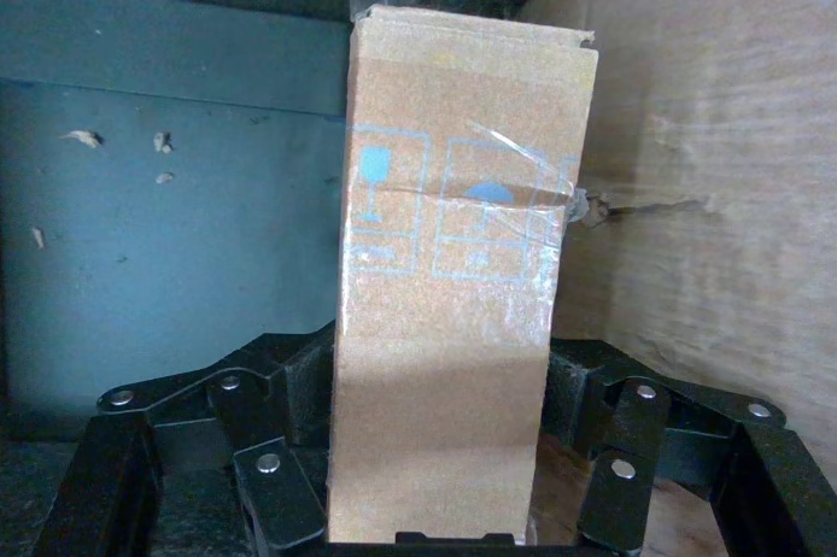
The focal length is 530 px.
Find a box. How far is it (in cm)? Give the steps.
Pixel: (470, 87)
Edge pixels: (341, 272), (554, 289)
Size in the image = √((554 - 341)² + (289 - 272)²) = 214 px
True size ≈ 5.1 cm
Distance from the camera = focal length × true size / size in the image = 530 × 5.1 / 214 = 12.6 cm
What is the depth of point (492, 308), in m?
0.125
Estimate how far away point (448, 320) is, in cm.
12.4
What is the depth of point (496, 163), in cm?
11.9
